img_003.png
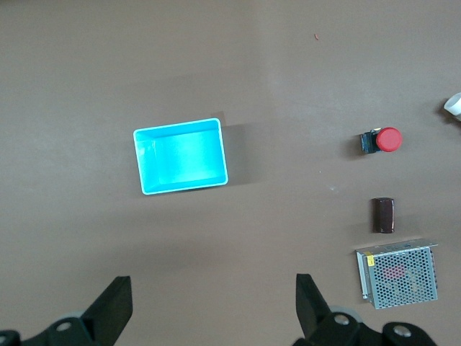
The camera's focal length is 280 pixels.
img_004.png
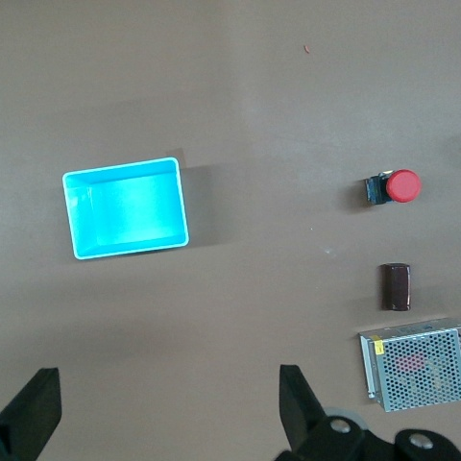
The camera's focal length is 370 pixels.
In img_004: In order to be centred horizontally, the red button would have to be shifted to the left.
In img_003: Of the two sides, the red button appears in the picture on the right.
